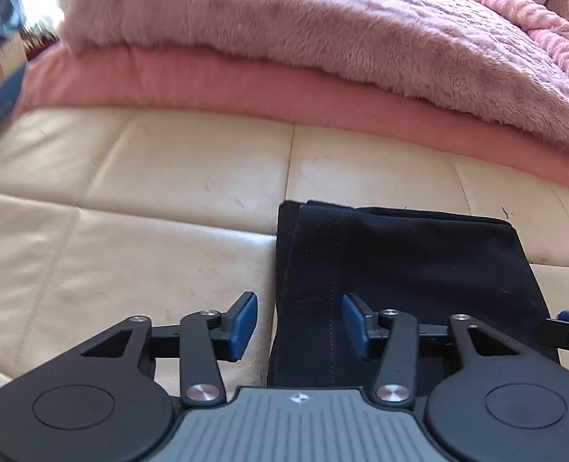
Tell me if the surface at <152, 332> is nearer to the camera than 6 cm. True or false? False.
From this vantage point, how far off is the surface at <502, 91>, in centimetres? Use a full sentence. The surface at <502, 91> lies at roughly 36.8 cm from the camera.
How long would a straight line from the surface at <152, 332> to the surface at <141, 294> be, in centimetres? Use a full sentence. Measured point to point, the surface at <152, 332> and the surface at <141, 294> are 15.2 cm apart.
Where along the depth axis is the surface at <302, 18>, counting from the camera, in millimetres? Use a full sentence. The surface at <302, 18> is at a depth of 318 mm.
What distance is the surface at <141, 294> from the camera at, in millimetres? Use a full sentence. Relative to the camera, the surface at <141, 294> sits at a depth of 227 mm.
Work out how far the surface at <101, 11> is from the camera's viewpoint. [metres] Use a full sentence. The camera sees the surface at <101, 11> at a depth of 0.307 m.
